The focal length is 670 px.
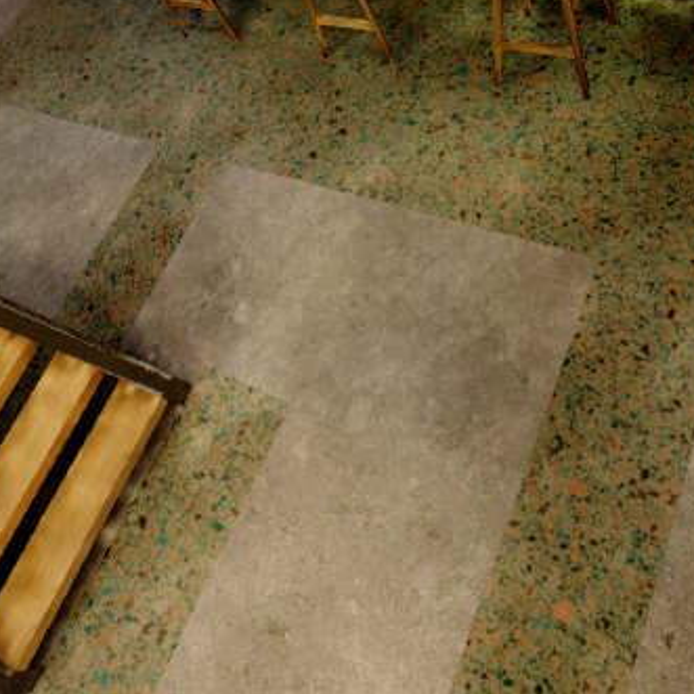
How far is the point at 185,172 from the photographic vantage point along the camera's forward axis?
3.61 metres

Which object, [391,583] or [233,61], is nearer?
[391,583]

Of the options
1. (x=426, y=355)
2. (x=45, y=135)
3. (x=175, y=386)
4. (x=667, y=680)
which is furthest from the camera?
(x=45, y=135)

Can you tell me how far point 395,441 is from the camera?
2.74 m

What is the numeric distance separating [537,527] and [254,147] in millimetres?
2288

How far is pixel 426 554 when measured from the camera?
2577 mm

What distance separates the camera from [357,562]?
2.66 meters

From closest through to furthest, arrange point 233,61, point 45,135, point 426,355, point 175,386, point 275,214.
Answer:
point 426,355 < point 175,386 < point 275,214 < point 233,61 < point 45,135

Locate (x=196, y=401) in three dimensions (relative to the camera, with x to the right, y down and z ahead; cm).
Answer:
(-67, 21, 314)

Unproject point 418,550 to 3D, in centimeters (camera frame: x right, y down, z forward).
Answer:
(27, 71, 259)

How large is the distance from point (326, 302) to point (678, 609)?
172cm

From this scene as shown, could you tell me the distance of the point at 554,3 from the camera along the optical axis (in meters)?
3.06

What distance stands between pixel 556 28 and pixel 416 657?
9.01 ft

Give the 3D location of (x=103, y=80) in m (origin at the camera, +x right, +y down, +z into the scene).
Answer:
(-1.54, -1.71, 4.12)

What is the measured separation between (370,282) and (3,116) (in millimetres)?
3023

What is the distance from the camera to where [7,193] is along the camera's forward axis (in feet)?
13.4

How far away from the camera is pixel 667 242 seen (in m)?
2.54

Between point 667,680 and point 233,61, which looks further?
point 233,61

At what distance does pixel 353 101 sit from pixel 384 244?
2.88ft

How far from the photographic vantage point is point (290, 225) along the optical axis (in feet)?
10.6

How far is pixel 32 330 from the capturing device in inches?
92.3

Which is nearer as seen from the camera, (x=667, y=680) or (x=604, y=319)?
(x=667, y=680)

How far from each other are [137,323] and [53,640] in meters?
1.34
